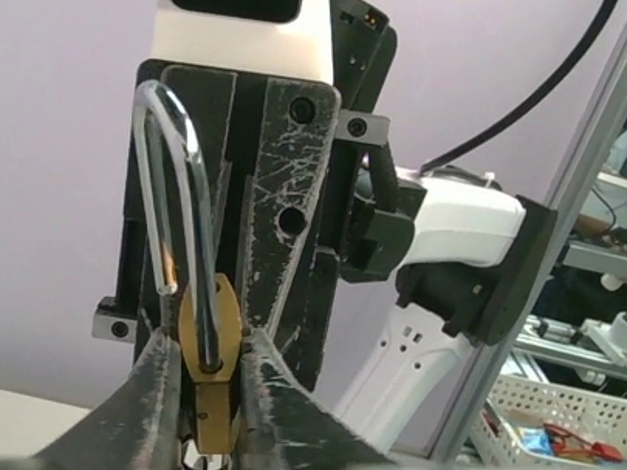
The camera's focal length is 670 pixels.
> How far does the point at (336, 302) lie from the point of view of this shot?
842 millimetres
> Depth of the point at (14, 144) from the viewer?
729 millimetres
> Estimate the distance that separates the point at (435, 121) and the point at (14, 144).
476 millimetres
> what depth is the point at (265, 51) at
206 millimetres
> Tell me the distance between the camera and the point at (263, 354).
123 millimetres
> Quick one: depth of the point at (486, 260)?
515 millimetres
